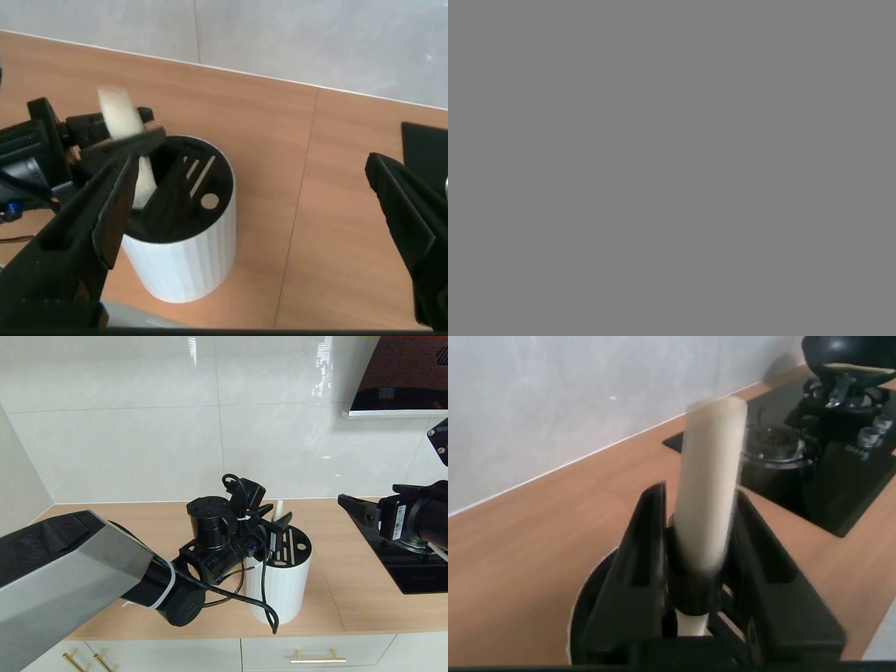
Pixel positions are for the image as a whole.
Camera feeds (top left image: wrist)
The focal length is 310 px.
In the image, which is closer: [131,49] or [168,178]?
[168,178]

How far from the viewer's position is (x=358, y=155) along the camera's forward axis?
63.5 cm

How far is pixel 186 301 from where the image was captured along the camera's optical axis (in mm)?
456

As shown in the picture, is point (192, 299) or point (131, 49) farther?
point (131, 49)

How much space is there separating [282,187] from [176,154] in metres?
0.277

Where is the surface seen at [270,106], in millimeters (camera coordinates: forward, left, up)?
(740, -113, 149)

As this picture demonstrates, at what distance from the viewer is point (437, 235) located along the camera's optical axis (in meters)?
0.086

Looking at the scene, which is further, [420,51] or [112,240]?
[420,51]

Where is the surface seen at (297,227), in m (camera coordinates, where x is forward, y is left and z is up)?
(0.532, -0.131, -0.104)

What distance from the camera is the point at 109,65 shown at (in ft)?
2.799

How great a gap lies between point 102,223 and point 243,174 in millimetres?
521

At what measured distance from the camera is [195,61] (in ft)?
2.658

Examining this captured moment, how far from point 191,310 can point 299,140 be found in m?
0.407

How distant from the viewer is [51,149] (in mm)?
270

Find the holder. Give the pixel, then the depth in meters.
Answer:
[187, 252], 0.333 meters

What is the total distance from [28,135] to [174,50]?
0.610 metres

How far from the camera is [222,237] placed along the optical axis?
366mm

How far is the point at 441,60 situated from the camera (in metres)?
0.614
